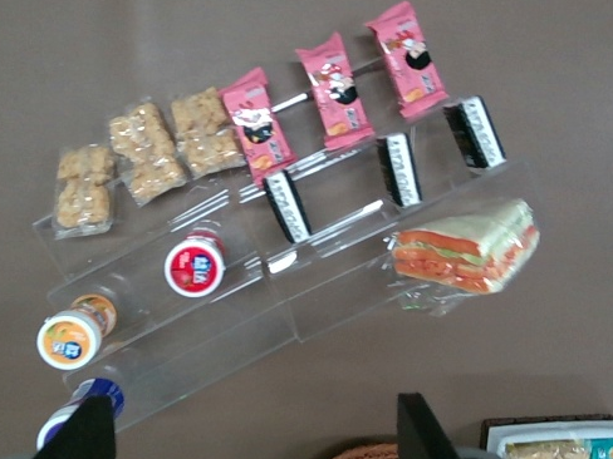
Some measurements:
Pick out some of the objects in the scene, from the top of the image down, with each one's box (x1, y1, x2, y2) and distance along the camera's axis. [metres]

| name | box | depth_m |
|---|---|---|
| pink snack packet | [366, 1, 448, 119] | 0.554 |
| pink snack packet | [295, 33, 374, 149] | 0.544 |
| pink snack packet | [219, 68, 296, 187] | 0.551 |
| clear plastic display rack | [34, 69, 538, 430] | 0.640 |
| black and white package | [443, 97, 505, 173] | 0.490 |
| black and white package | [377, 133, 422, 207] | 0.485 |
| black and white package | [264, 171, 312, 243] | 0.481 |
| wrapped sandwich | [392, 199, 539, 293] | 0.388 |
| small plastic bottle | [165, 226, 225, 297] | 0.459 |
| small plastic bottle | [36, 295, 117, 370] | 0.459 |

